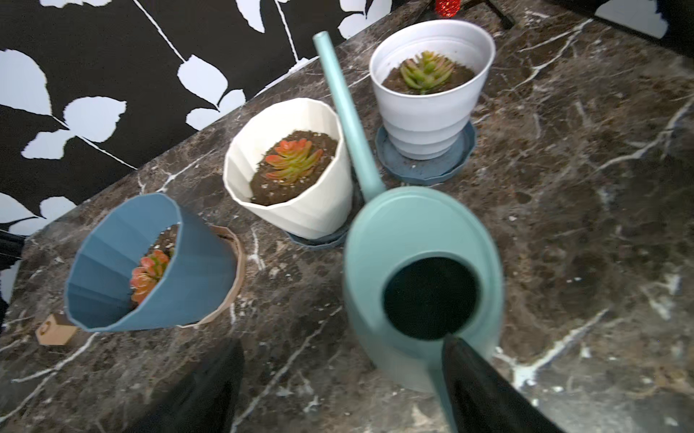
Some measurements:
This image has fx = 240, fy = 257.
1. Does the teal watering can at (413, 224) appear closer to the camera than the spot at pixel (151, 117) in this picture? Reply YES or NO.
YES.
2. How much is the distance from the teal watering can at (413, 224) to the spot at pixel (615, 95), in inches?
15.6 inches.
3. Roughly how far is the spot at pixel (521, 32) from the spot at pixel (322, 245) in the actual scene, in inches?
18.6 inches.
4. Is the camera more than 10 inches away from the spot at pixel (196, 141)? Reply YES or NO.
YES.
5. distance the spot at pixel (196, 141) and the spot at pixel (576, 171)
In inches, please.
25.1 inches.
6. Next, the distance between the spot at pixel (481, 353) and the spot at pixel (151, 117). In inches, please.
25.4 inches.
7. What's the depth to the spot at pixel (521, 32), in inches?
16.2 inches.
